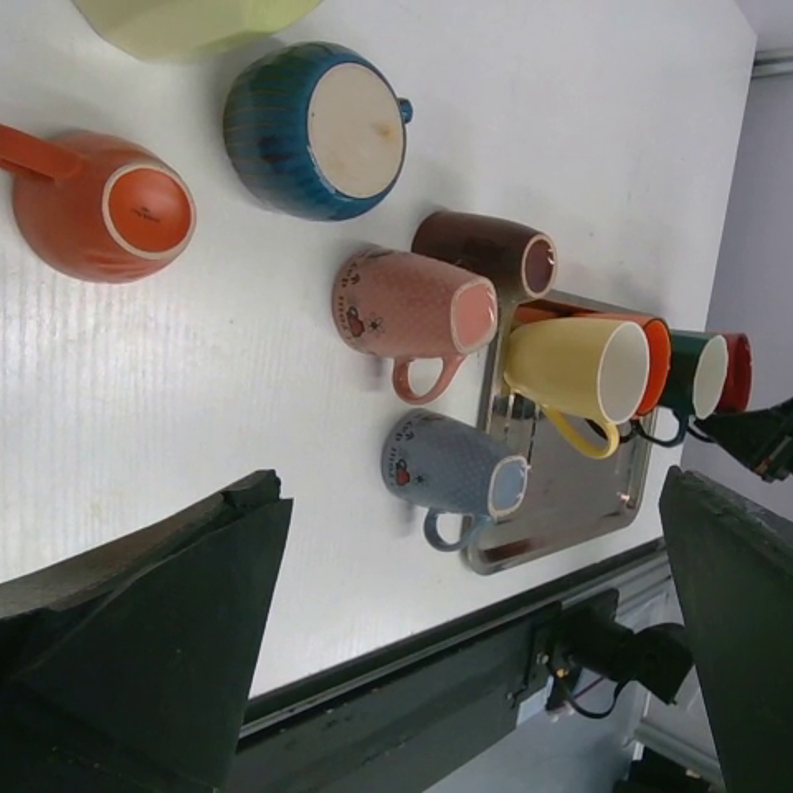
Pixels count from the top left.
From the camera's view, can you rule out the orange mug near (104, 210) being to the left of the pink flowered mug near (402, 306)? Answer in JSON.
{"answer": "no"}
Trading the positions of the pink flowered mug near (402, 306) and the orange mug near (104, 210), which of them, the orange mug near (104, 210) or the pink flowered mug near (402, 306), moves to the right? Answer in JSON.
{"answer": "the orange mug"}
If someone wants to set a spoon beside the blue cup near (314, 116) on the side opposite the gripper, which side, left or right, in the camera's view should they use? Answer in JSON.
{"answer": "left"}
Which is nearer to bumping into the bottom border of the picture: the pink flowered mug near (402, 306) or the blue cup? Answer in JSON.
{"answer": "the pink flowered mug"}
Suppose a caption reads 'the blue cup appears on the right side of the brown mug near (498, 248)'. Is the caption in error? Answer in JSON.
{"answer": "yes"}
